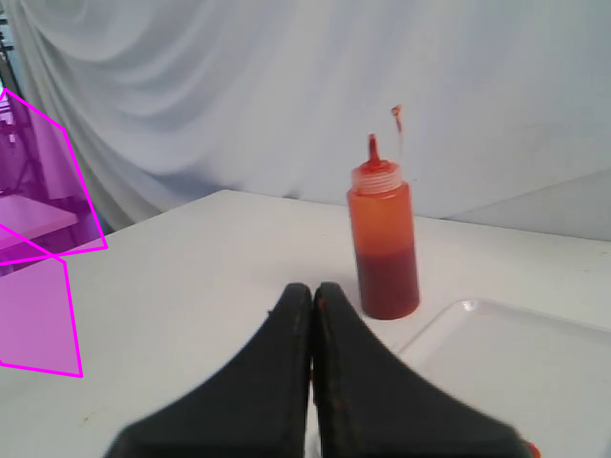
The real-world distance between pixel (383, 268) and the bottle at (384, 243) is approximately 3.0 cm.
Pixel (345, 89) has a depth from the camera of 77.5 cm.
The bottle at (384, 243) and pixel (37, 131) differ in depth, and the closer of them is the bottle at (384, 243).
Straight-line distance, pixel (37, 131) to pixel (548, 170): 161.8 cm.
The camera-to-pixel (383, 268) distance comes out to 50.6 cm.
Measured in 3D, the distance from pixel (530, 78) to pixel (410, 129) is 18.5 cm.
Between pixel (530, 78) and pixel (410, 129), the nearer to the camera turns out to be pixel (530, 78).
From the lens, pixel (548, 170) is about 61.8 cm away.
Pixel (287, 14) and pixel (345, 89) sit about 16.1 cm from each other.
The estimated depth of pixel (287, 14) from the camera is 79.3 cm.
